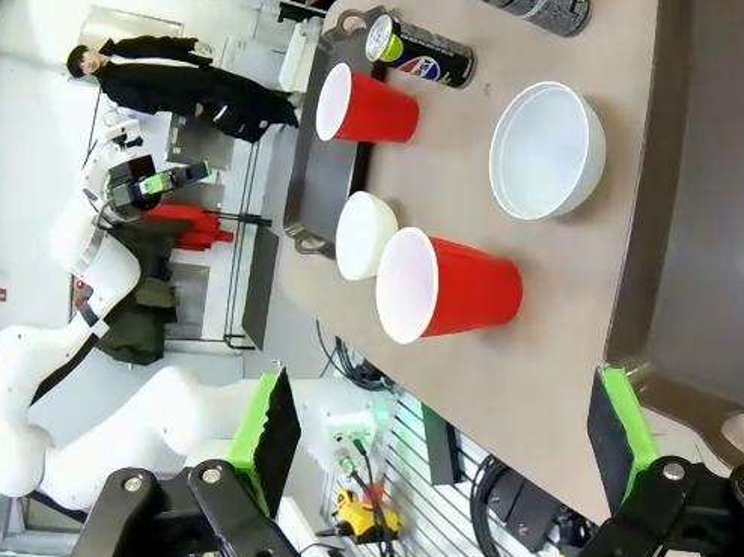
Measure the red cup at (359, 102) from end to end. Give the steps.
Actual size ≈ 12.2 cm
Edges: (319, 101), (417, 104)
Apparent size = √((417 − 319)² + (104 − 101)²) = 98 px
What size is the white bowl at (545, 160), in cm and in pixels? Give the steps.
Actual size ≈ 11.3 cm
Edges: (547, 82), (547, 217)
Apparent size = 217 − 82 = 135 px
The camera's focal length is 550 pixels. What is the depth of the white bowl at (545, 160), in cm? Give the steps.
Depth = focal length × actual size / apparent size = 550 × 11.3 / 135 = 46.0 cm
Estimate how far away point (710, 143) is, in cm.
34.1
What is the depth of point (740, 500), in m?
0.079
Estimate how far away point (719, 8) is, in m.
0.338
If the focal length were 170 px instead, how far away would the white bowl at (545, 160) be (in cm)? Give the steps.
Depth = focal length × actual size / apparent size = 170 × 11.3 / 135 = 14.2 cm
